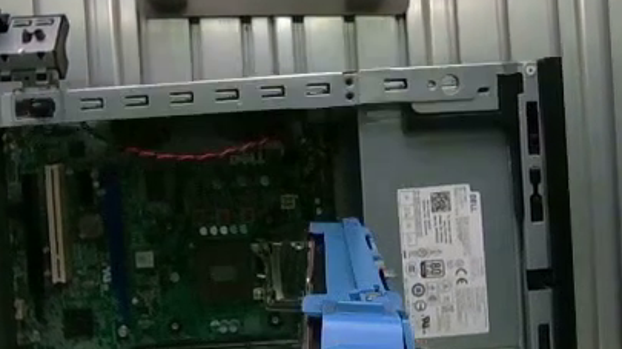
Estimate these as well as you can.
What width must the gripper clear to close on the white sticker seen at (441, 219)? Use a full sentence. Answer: The span of the white sticker seen at (441, 219) from edge to edge is 4.1 cm.
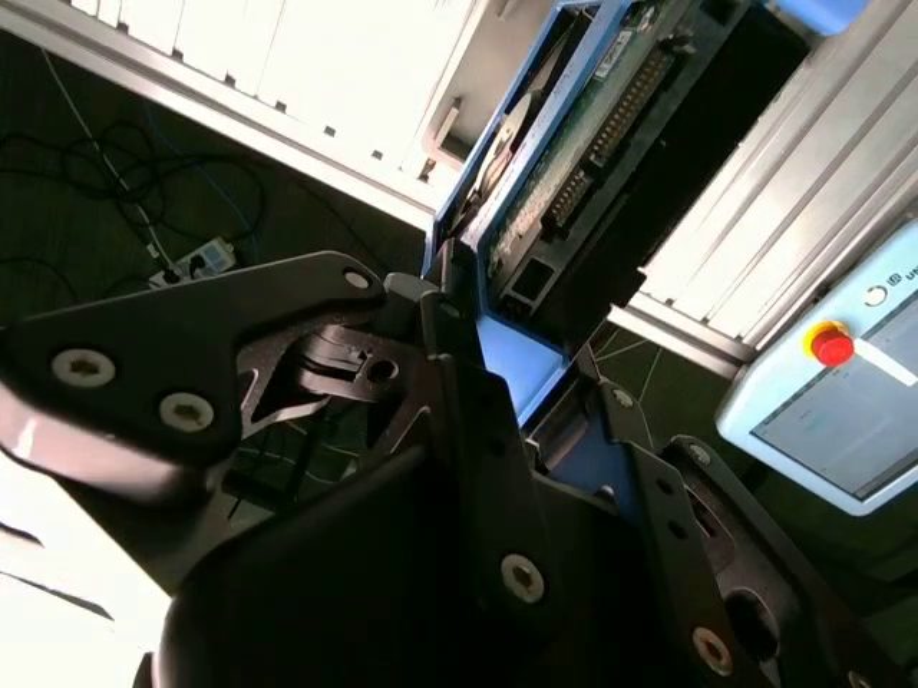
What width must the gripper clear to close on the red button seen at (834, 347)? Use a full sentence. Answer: The span of the red button seen at (834, 347) from edge to edge is 3.1 cm.
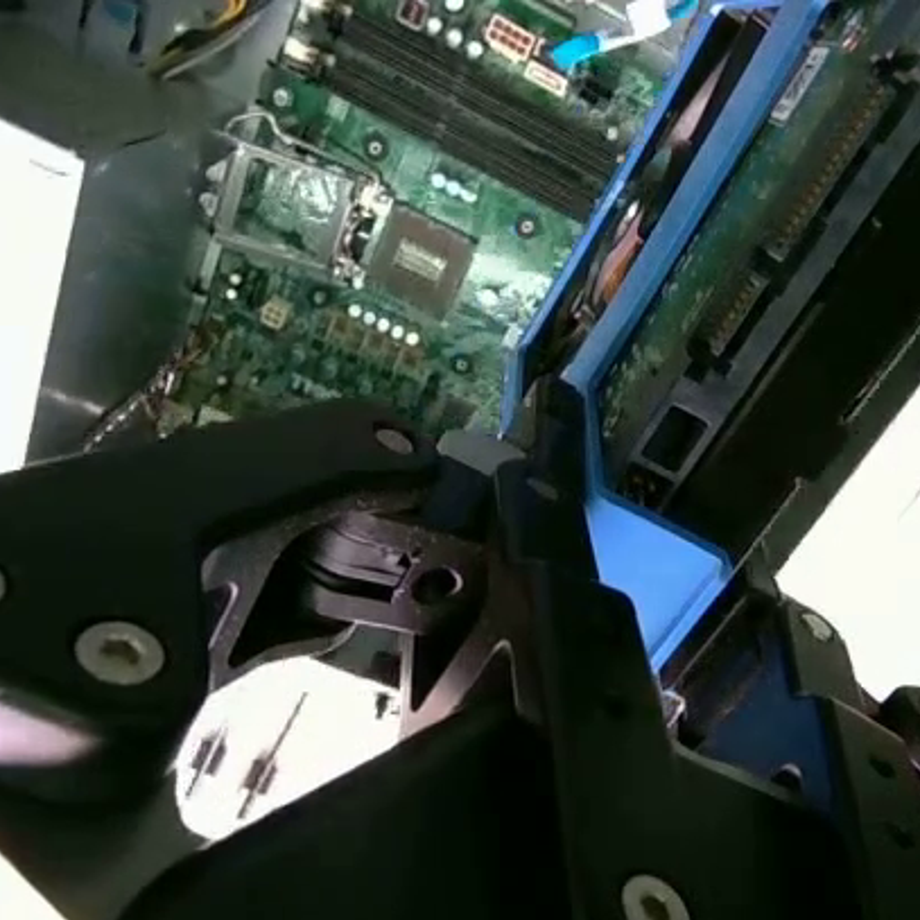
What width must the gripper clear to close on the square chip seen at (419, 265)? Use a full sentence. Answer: The span of the square chip seen at (419, 265) from edge to edge is 4.2 cm.
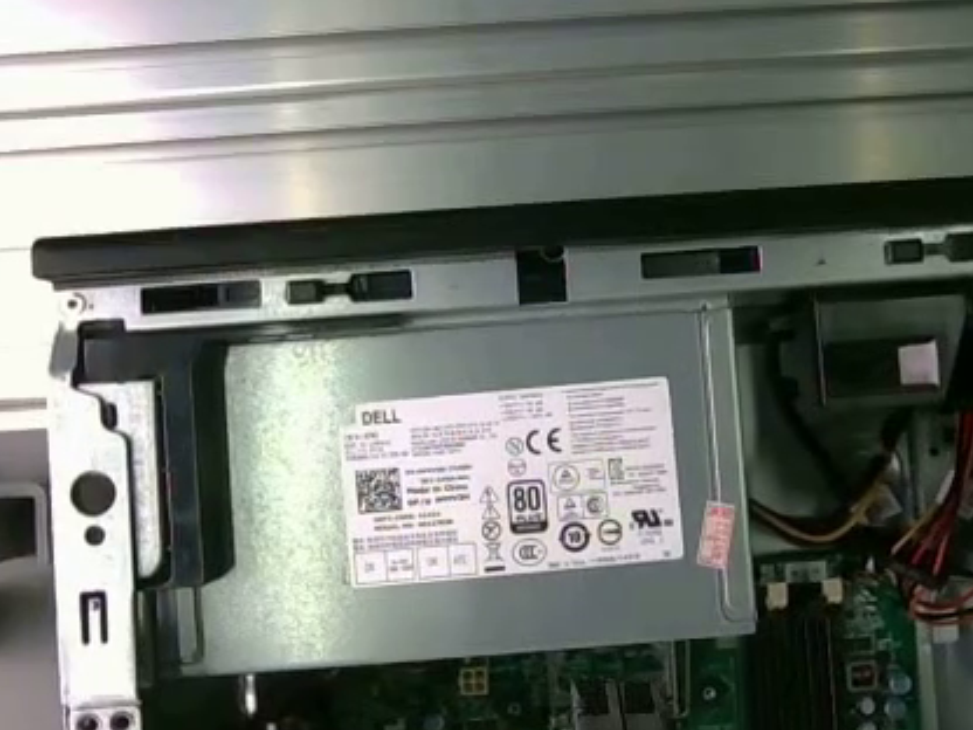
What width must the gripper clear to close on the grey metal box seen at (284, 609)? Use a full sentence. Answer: The span of the grey metal box seen at (284, 609) from edge to edge is 7.6 cm.
